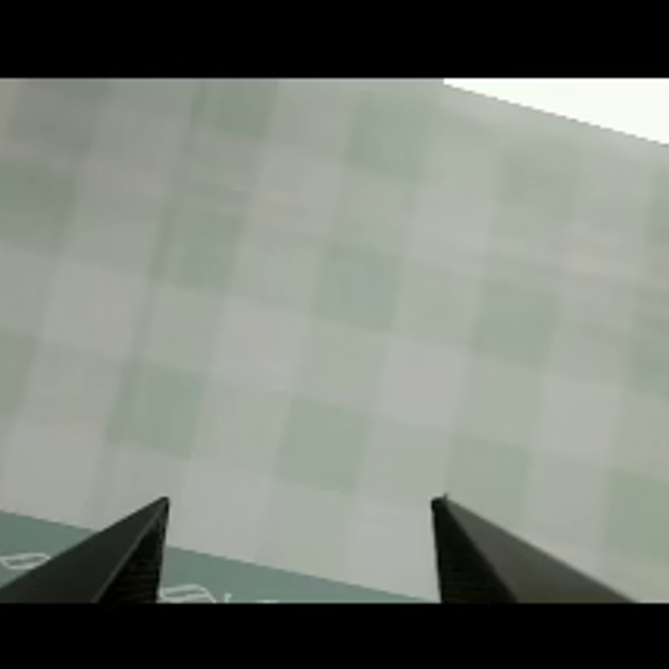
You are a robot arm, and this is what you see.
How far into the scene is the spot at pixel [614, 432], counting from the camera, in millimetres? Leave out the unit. 364
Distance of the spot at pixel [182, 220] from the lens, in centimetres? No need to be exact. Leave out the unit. 35
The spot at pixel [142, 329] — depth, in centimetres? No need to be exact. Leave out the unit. 34
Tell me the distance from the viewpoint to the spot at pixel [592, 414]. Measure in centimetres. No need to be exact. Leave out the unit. 36
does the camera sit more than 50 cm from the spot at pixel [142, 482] No
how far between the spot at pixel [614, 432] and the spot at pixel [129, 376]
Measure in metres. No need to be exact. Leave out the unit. 0.24
